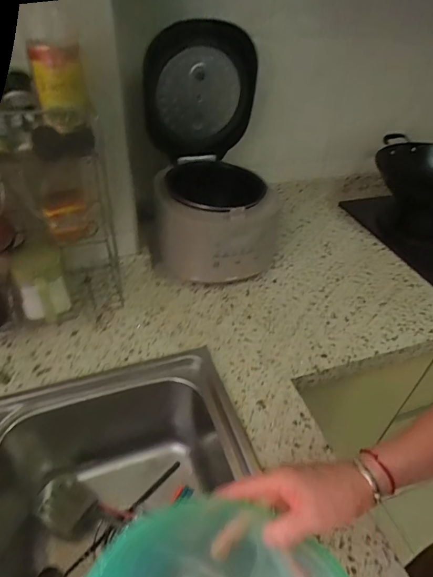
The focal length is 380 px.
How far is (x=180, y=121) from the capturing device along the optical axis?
800 millimetres

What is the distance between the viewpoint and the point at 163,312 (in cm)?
71.7

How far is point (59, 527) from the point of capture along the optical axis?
0.595 meters

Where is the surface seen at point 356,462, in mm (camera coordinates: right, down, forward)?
(133, 165, 359)

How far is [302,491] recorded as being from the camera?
0.338 m

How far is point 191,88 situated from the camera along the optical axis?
75.4 centimetres

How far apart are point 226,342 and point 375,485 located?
36.1cm

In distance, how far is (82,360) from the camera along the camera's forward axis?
62.1 cm

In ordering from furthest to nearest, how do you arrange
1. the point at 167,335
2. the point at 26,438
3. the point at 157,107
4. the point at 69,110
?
the point at 157,107 > the point at 167,335 > the point at 26,438 > the point at 69,110

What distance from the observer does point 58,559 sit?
22.77 inches

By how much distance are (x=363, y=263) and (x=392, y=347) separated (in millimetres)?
263

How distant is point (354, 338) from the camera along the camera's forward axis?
2.277ft

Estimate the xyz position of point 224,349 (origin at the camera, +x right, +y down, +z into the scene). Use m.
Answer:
(0.013, 0.106, 0.654)

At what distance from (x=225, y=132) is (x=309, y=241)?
0.326 metres

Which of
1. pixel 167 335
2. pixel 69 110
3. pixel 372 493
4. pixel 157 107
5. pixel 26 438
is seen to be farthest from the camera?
pixel 157 107

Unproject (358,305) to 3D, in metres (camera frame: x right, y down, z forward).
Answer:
(0.287, 0.034, 0.765)

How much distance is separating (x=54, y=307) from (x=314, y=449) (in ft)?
1.457

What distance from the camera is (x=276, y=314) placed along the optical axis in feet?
2.378

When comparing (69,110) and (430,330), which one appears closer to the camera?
(69,110)

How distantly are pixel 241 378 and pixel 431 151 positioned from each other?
855 millimetres

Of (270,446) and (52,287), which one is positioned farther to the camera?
(52,287)

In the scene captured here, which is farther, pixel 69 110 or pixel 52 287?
pixel 52 287

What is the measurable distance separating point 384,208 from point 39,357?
2.970 ft
